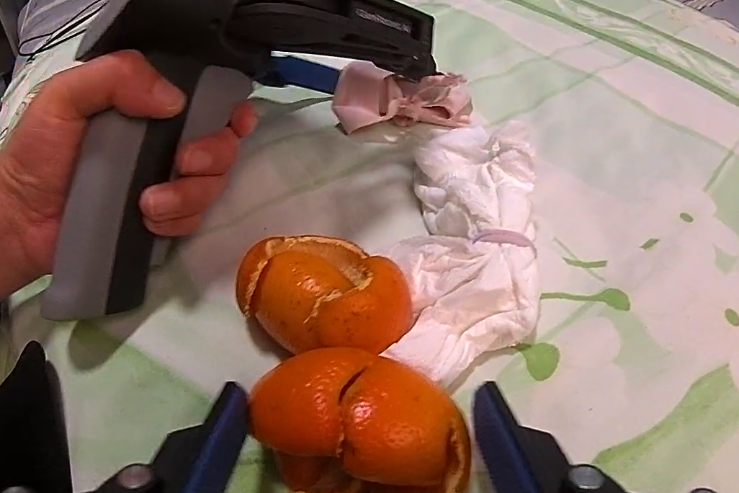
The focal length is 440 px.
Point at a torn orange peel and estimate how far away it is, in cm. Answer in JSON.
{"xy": [312, 292], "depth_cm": 13.7}
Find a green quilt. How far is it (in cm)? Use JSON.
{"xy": [709, 342], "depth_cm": 13.2}
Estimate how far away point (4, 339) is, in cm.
17.6
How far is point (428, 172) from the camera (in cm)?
19.5
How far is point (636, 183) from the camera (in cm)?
20.4
